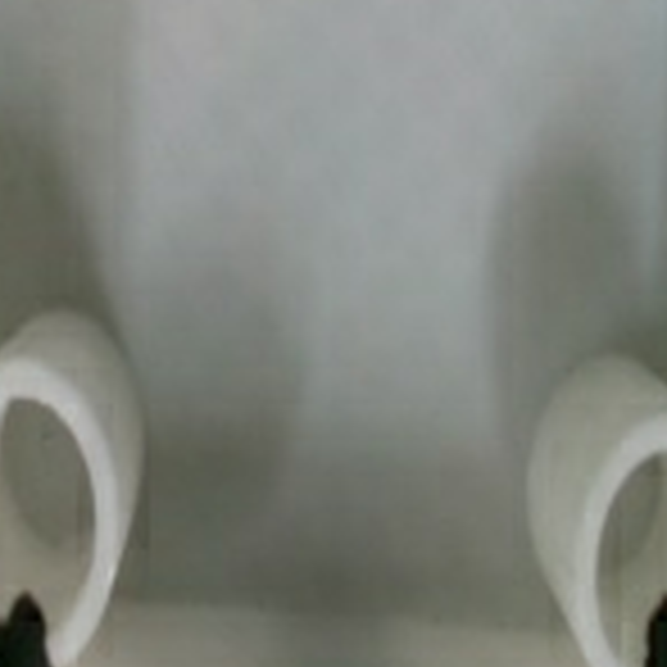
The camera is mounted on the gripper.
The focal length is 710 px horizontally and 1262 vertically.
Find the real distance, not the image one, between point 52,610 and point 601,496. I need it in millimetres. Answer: 104
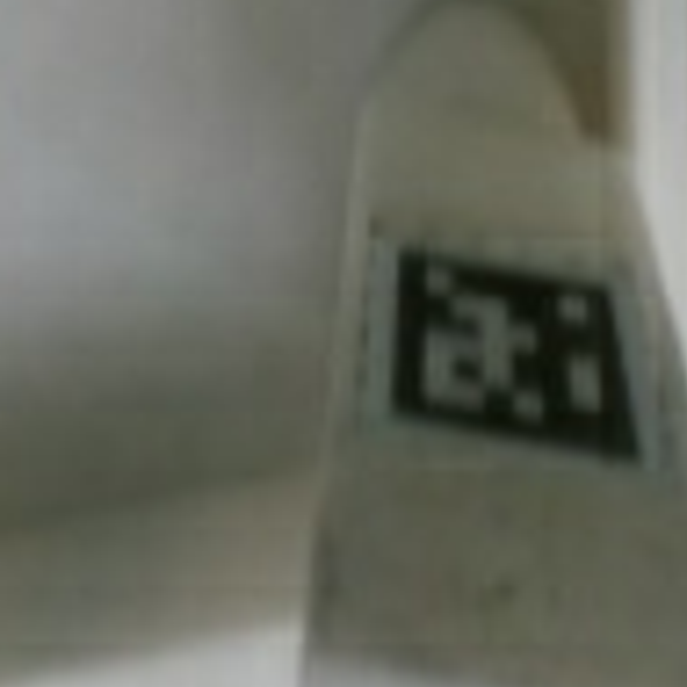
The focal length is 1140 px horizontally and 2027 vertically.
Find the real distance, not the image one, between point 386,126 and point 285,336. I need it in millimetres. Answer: 36
